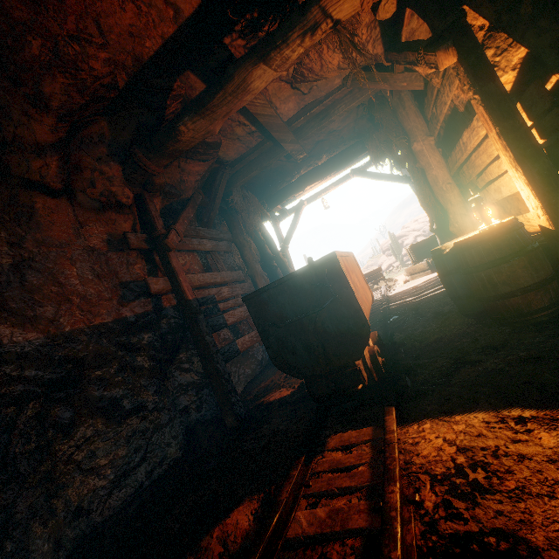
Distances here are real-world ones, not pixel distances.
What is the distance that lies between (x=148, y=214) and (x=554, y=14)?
181 inches

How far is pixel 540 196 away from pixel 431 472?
2.54 meters

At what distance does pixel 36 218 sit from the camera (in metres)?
3.11

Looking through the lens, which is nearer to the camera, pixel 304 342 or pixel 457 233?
pixel 304 342

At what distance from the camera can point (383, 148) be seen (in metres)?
6.62

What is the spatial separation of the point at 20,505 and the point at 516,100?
5.96 metres

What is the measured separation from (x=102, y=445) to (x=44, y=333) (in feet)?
4.76

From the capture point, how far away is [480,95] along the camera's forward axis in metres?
2.60

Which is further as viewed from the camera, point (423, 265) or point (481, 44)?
point (423, 265)

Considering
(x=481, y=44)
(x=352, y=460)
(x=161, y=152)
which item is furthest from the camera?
(x=161, y=152)

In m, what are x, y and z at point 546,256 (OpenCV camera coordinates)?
(2.83, -0.25, 2.96)

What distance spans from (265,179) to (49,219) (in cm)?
503

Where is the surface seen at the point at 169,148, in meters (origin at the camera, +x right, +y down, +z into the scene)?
(-1.43, -1.70, 3.63)

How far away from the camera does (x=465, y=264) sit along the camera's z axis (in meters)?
3.10

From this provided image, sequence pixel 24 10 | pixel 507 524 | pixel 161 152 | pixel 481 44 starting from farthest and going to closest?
1. pixel 161 152
2. pixel 481 44
3. pixel 24 10
4. pixel 507 524

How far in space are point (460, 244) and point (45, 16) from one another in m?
4.52

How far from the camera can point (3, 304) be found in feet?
9.16

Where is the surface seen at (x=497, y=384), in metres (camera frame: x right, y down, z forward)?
(1.55, 0.75, 1.99)

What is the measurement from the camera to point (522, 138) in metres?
2.49

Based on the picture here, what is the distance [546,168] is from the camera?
245 centimetres

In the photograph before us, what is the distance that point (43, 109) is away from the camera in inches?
114

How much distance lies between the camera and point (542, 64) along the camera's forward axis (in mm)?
2484

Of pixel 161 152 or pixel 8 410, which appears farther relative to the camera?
pixel 161 152
